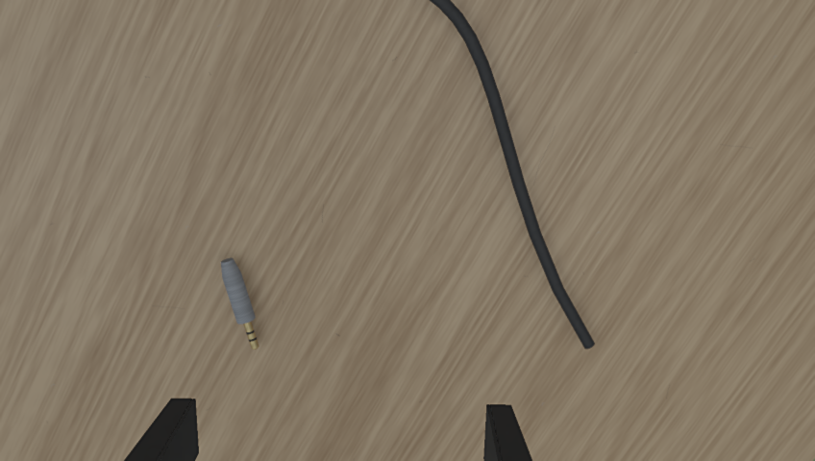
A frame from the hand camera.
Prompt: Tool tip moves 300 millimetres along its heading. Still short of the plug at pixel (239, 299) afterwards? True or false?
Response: false

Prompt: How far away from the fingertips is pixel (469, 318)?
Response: 166 millimetres

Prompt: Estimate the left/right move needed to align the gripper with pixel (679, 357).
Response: 139 millimetres right

